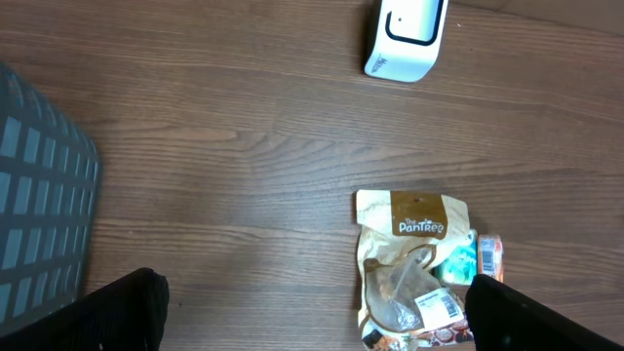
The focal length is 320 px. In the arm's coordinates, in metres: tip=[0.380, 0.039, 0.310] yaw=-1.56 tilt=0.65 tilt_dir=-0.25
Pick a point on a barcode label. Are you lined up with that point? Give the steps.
Barcode label: pixel (449, 303)
Spot straight below the gripper: (262, 243)
Gap right in the image ≈ 0.219 m
Gap up in the image ≈ -0.067 m
Image right, in the arm's axes = (cos(yaw), sin(yaw)) = (cos(-1.56), sin(-1.56)) = (0.011, -1.000)
Image up, in the arm's axes = (-sin(yaw), cos(yaw)) = (1.000, 0.011)
Move = gap right * image right + gap up * image up = 0.219 * (0.011, -1.000) + (-0.067) * (1.000, 0.011) = (-0.065, -0.220) m
Target = tip + move = (0.380, 0.039) + (-0.065, -0.220) = (0.315, -0.181) m
Length of the move = sqrt((-0.065)^2 + (-0.220)^2) = 0.229 m
Lined up (within 0.02 m)? 0.229 >= 0.02, so no
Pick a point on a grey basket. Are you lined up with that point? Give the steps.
Grey basket: pixel (51, 165)
Spot straight below the gripper: (262, 243)
Gap right in the image ≈ -0.179 m
Gap up in the image ≈ 0.067 m
Image right, in the arm's axes = (cos(yaw), sin(yaw)) = (cos(-1.56), sin(-1.56)) = (0.011, -1.000)
Image up, in the arm's axes = (-sin(yaw), cos(yaw)) = (1.000, 0.011)
Move = gap right * image right + gap up * image up = -0.179 * (0.011, -1.000) + 0.067 * (1.000, 0.011) = (0.065, 0.180) m
Target = tip + move = (0.380, 0.039) + (0.065, 0.180) = (0.445, 0.219) m
Length of the move = sqrt(0.065^2 + 0.180^2) = 0.191 m
Lined up (within 0.02 m)? 0.191 >= 0.02, so no
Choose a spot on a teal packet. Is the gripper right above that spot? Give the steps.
Teal packet: pixel (455, 271)
Spot straight below the gripper: (262, 243)
Gap right in the image ≈ 0.253 m
Gap up in the image ≈ -0.035 m
Image right, in the arm's axes = (cos(yaw), sin(yaw)) = (cos(-1.56), sin(-1.56)) = (0.011, -1.000)
Image up, in the arm's axes = (-sin(yaw), cos(yaw)) = (1.000, 0.011)
Move = gap right * image right + gap up * image up = 0.253 * (0.011, -1.000) + (-0.035) * (1.000, 0.011) = (-0.032, -0.253) m
Target = tip + move = (0.380, 0.039) + (-0.032, -0.253) = (0.348, -0.214) m
Length of the move = sqrt((-0.032)^2 + (-0.253)^2) = 0.255 m
Lined up (within 0.02 m)? 0.255 >= 0.02, so no
